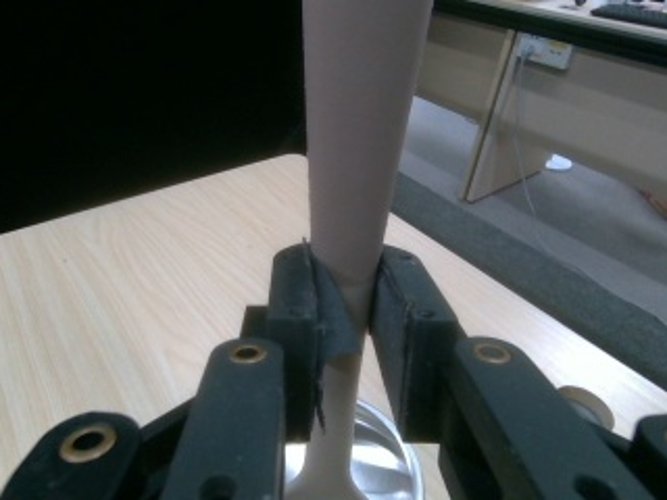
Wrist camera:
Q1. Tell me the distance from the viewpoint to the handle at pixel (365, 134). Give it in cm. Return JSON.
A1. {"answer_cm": 7.2}

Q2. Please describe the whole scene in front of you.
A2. Your dark gripper is holding a pale, upright handle-like object over a table with a light wood-grain top. A shiny metal, round-rimmed object sits below it. In the background there are desks, a grey floor, and a very dark area on the left.

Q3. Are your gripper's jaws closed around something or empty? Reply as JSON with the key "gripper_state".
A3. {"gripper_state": "closed around something"}

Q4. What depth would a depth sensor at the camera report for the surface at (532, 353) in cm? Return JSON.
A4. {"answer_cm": 46.8}

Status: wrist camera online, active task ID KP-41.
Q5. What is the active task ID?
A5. KP-41

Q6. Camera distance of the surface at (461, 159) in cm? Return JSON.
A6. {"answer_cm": 255.4}

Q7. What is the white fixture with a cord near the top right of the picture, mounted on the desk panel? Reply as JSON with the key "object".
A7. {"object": "power outlet"}

